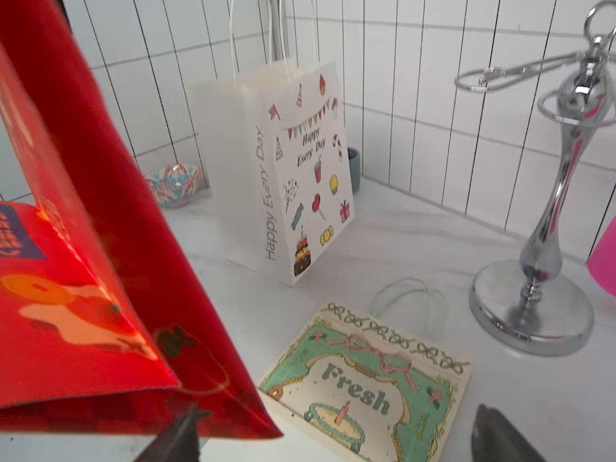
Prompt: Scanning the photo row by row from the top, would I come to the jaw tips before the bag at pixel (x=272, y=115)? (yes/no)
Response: no

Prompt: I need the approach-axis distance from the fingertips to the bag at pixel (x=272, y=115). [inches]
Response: 15.5 inches

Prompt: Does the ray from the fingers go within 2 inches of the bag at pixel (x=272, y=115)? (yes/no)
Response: no

